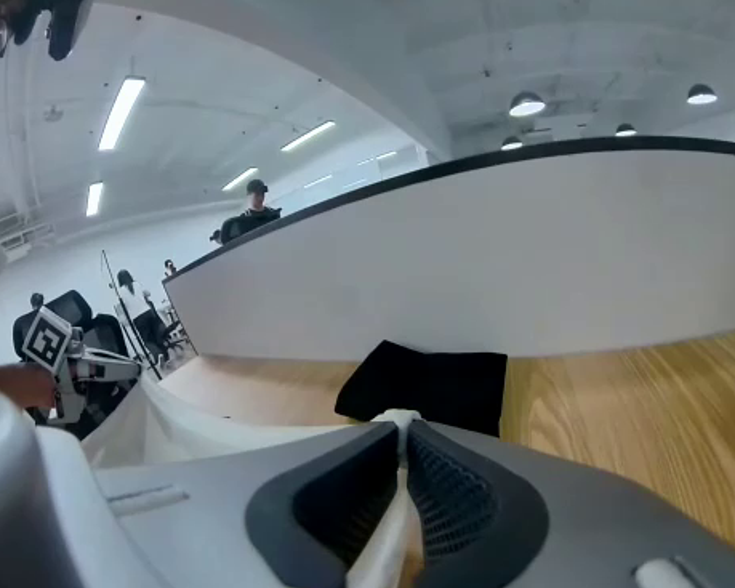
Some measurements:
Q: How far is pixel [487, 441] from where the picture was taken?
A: Roughly 75mm
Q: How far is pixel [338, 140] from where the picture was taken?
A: Roughly 4544mm
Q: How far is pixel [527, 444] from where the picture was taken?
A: Roughly 156mm
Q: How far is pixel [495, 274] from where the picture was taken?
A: Roughly 243mm
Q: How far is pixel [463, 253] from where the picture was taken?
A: Roughly 251mm
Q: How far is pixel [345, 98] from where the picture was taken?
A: Roughly 3612mm
